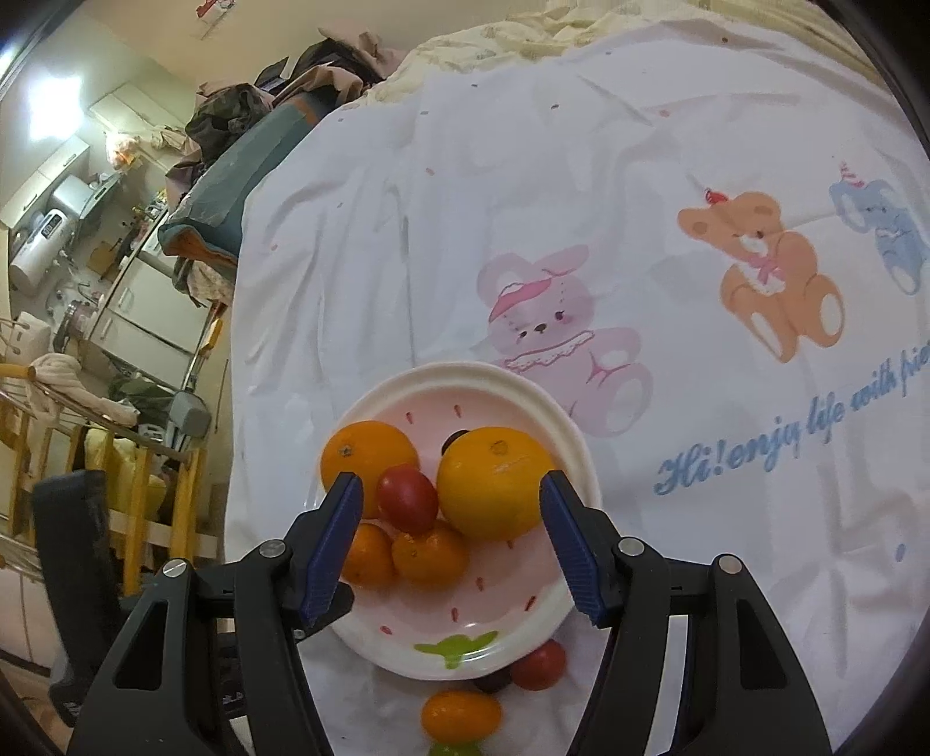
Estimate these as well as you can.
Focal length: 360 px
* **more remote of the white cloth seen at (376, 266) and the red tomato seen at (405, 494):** white cloth
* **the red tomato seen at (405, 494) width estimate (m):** 0.037
